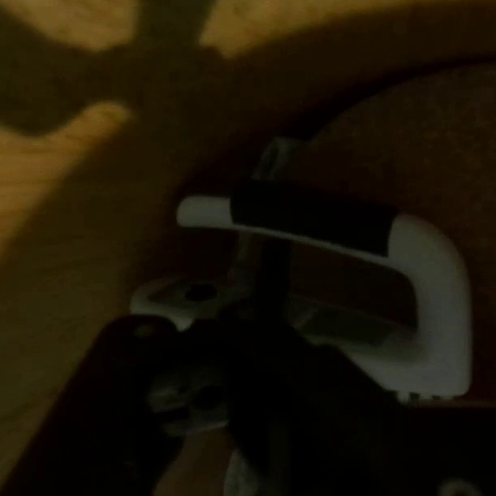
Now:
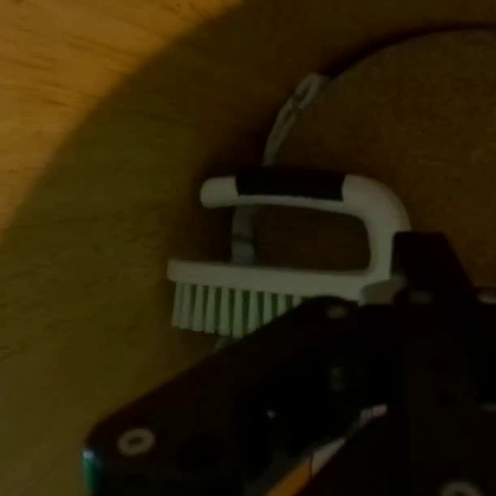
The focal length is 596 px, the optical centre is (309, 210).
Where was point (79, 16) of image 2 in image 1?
out of view
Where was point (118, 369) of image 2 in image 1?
out of view
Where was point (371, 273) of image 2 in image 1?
hidden
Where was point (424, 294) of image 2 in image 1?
on the gripper
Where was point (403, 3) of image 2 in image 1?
[350, 58]
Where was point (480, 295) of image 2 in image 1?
on the gripper
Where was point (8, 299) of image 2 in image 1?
out of view
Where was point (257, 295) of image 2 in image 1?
hidden
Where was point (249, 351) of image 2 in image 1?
on the gripper
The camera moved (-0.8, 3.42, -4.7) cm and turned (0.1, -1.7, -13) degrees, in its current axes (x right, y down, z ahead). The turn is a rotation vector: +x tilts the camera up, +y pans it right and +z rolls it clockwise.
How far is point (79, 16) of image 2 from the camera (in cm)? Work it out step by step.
In image 1: out of view, so can't triangulate
Depth by eye ≈ 15.7 cm
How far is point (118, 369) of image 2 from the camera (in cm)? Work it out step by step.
In image 1: out of view, so can't triangulate
Depth by eye ≈ 23.6 cm
